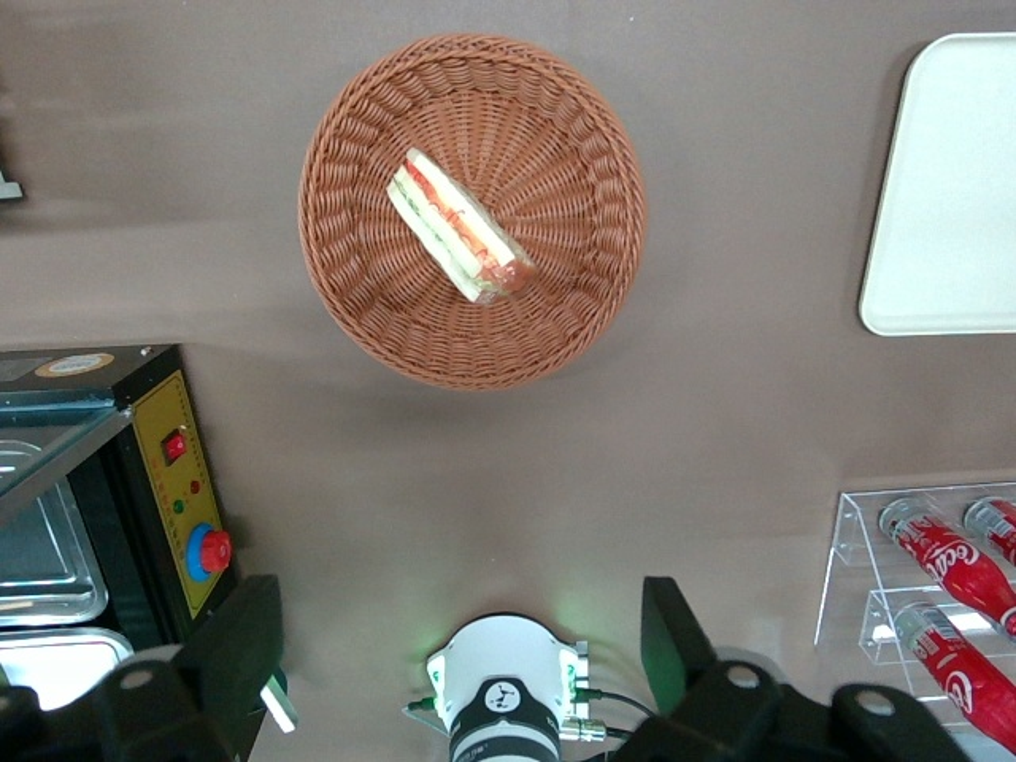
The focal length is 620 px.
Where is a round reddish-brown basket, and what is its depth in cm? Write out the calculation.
Pixel: (365, 191)
Opposite edges: (472, 35), (472, 389)
Span in the image = 389 - 35 = 354 px
Physical span ≈ 29.0 cm
Depth = focal length * physical span / span in the image = 620 * 29.0 / 354 = 50.8 cm
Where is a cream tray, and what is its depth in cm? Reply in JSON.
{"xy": [954, 191], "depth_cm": 57.0}
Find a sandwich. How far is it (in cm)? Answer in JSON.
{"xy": [461, 230], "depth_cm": 47.6}
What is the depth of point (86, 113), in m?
0.53
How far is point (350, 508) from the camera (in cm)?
68.6
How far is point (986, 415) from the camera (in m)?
0.66
